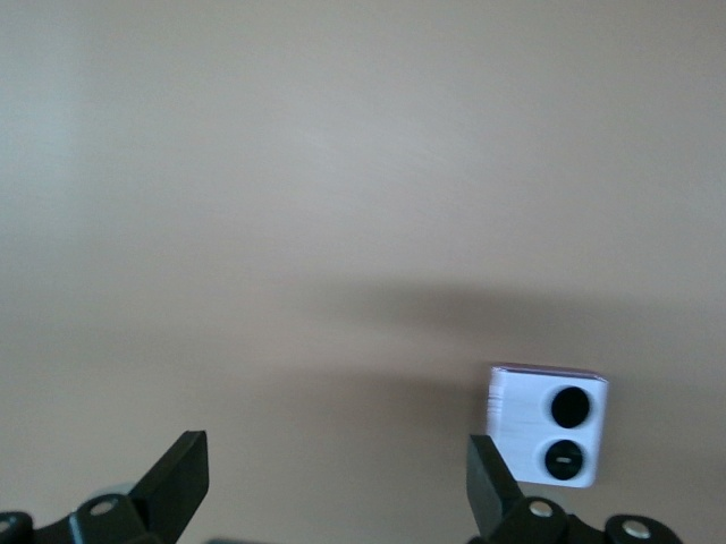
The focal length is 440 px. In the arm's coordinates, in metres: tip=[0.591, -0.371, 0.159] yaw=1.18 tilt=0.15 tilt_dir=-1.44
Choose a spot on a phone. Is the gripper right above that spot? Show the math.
Phone: at (549, 426)
Spot straight below the gripper: (381, 323)
Error right in the image ≈ 0.120 m
Error up in the image ≈ -0.070 m
Image right, in the arm's axes = (cos(yaw), sin(yaw)) = (cos(1.18), sin(1.18)) = (0.381, 0.925)
Image up, in the arm's axes = (-sin(yaw), cos(yaw)) = (-0.925, 0.381)
Move = error right · image right + error up · image up = 0.120 · (0.381, 0.925) + (-0.070) · (-0.925, 0.381) = (0.110, 0.084) m
New position = tip + move = (0.591, -0.371) + (0.110, 0.084) = (0.701, -0.287) m
Length of the move = √(0.110² + 0.084²) = 0.138 m
Lined up (within 0.02 m)? 0.138 ≥ 0.02, so no
